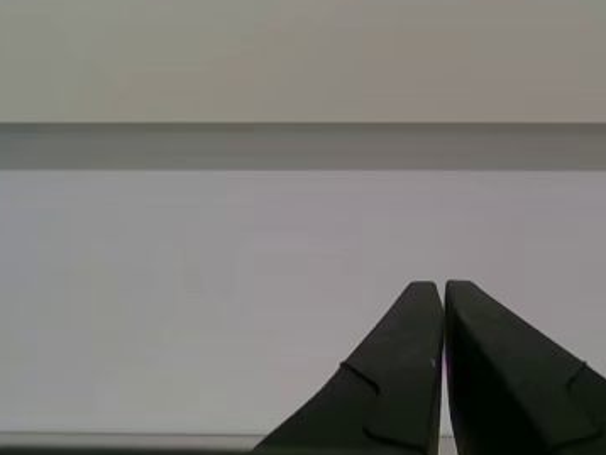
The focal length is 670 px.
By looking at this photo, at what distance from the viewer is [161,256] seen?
21.64 inches

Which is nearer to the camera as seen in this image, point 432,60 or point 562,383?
point 562,383

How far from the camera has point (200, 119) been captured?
1.523ft

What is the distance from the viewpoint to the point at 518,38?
421 millimetres

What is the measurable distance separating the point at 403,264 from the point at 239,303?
0.139 metres

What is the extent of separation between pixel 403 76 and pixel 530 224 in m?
0.167

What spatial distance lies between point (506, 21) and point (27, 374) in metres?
0.484

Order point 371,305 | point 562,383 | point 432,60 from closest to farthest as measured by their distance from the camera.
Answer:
1. point 562,383
2. point 432,60
3. point 371,305

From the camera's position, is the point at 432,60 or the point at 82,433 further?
the point at 82,433

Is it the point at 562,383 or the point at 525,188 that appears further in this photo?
the point at 525,188

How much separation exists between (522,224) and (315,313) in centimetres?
18.4

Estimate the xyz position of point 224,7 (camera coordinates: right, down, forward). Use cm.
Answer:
(-5.0, -14.3, 43.2)

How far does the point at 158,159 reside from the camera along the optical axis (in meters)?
0.519

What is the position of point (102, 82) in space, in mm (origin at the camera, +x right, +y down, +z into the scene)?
(-134, -98, 459)

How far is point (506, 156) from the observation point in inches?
19.49

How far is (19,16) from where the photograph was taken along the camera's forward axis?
444 millimetres

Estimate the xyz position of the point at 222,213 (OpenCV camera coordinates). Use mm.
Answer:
(-62, -11, 533)

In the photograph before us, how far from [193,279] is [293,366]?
112 millimetres

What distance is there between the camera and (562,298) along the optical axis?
53.1cm

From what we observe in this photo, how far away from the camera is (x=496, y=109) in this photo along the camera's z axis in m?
0.441

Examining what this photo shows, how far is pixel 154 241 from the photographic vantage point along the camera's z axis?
0.545 meters

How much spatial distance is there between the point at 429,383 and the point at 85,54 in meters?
0.435

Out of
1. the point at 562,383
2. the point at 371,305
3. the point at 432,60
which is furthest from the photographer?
the point at 371,305
